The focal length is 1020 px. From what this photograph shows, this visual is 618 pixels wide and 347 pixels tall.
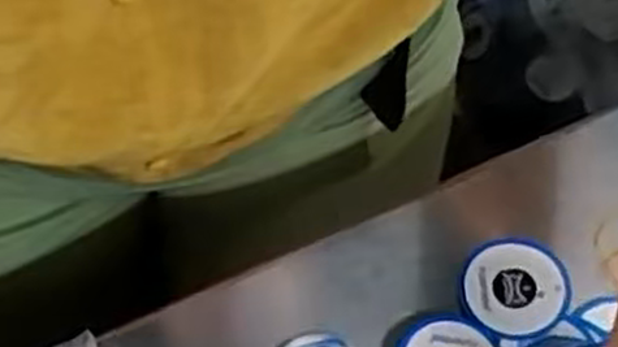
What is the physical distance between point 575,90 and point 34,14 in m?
0.592

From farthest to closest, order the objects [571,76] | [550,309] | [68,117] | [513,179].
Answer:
[571,76] > [513,179] > [550,309] > [68,117]

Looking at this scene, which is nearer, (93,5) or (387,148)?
(93,5)

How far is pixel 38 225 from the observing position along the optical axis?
2.062 feet

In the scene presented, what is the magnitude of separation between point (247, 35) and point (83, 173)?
0.695ft

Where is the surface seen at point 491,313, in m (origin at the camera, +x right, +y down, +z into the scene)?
(0.083, 0.064, 0.467)

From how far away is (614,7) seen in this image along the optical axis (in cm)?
80.8

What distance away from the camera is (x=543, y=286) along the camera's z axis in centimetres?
46.8

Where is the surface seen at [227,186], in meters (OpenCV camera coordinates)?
(-0.051, 0.008, 0.629)

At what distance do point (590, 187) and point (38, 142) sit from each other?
32.5 centimetres

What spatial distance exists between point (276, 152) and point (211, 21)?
10.02 inches

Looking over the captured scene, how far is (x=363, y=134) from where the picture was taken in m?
0.609

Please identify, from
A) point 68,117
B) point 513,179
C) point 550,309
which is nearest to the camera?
point 68,117

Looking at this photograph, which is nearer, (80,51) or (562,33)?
(80,51)

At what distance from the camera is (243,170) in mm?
625

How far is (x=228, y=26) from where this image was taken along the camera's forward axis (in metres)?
0.369

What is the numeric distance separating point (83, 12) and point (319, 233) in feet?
0.905

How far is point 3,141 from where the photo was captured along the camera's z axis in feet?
1.267

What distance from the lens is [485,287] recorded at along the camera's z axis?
472mm

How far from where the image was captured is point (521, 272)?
472 mm

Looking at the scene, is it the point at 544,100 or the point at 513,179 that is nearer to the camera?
the point at 513,179

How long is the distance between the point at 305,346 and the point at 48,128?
0.155 meters

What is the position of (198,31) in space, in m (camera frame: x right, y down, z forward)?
(-0.041, -0.052, 0.376)
